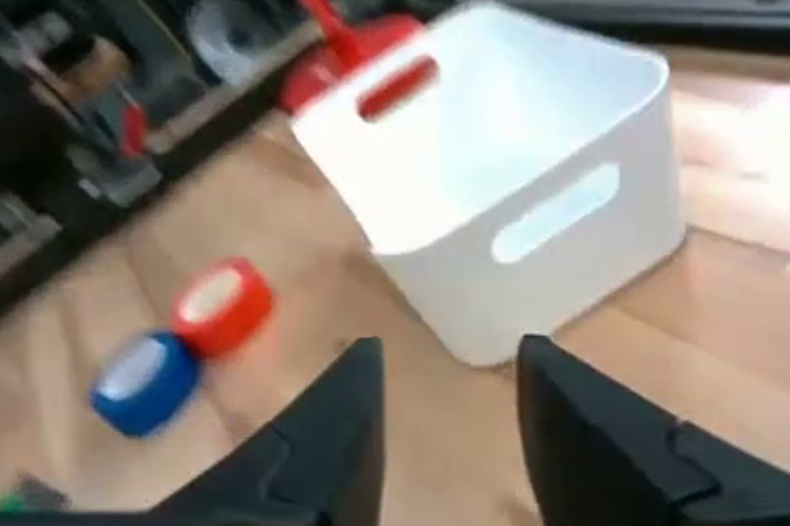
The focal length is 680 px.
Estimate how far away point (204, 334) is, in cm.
39.1
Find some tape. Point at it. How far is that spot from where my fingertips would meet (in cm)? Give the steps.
Where the fingertips would meet: pixel (464, 378), depth ≈ 10.9 cm
Tape: pixel (222, 307), depth ≈ 39.4 cm
Forward = object depth - fingertip depth = 39.4 - 10.9 = 28.5 cm
Right of the fingertips ≈ -11.3 cm
Down from the fingertips ≈ 0.7 cm
Straight-line distance = √(forward² + right² + down²) = √(28.5² + (-11.3)² + 0.7²) = 30.7 cm
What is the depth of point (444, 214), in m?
0.394
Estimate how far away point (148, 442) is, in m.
0.372
